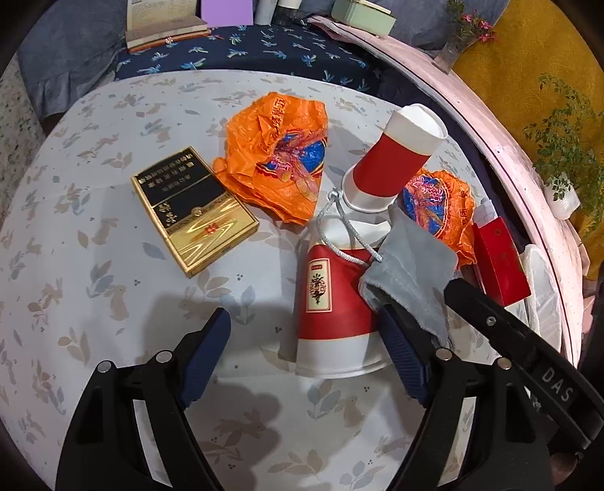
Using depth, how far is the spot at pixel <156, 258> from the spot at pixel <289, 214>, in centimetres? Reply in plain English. The distance of the spot at pixel <156, 258> from the spot at pixel <289, 214> is about 9.2 cm.
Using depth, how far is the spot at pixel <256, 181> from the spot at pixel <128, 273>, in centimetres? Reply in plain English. The distance of the spot at pixel <256, 181> from the spot at pixel <128, 273> is about 10.9 cm.
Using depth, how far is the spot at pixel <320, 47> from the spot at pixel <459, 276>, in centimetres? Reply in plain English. The distance of the spot at pixel <320, 47> from the spot at pixel <459, 276> is about 64.9 cm.
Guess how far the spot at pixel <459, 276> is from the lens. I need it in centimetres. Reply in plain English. Along the camera's viewing axis, the spot at pixel <459, 276> is 19.1 cm out.
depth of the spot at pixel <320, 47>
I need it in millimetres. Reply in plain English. The spot at pixel <320, 47> appears at a camera distance of 469 mm.
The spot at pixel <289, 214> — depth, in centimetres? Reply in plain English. The z-distance from the camera to the spot at pixel <289, 214> is 15.2 cm.
